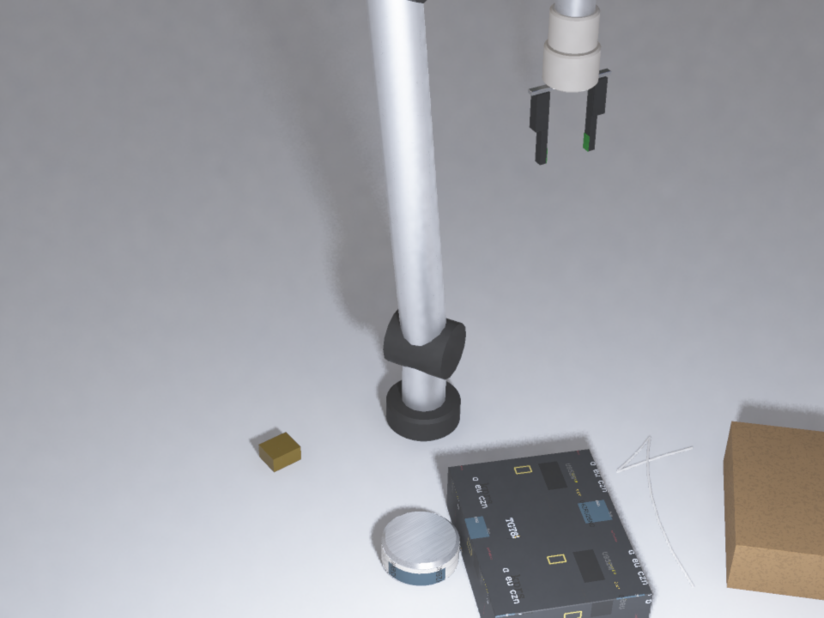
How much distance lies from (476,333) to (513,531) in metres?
0.425

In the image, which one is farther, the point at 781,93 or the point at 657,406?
the point at 781,93

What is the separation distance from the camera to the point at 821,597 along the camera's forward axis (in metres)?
1.461

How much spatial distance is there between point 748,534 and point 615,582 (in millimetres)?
161

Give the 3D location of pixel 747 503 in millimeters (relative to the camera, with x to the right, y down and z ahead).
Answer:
(363, 211, 1485)

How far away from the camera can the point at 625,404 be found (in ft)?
5.622

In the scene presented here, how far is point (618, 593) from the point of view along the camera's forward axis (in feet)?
4.549

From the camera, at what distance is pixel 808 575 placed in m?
1.445

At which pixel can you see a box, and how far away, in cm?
[544, 540], 144.4 cm

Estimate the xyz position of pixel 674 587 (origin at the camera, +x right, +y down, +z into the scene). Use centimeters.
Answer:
(28.2, 30.0, 147.6)

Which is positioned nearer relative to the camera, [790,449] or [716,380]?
[790,449]

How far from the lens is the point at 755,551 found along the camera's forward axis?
4.712 feet

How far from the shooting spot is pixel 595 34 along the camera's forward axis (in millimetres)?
1787

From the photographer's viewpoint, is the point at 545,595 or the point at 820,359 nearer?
the point at 545,595

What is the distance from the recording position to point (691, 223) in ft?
6.705

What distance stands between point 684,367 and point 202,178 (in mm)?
815

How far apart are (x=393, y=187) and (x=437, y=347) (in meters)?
0.237

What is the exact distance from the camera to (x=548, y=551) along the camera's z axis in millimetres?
1431
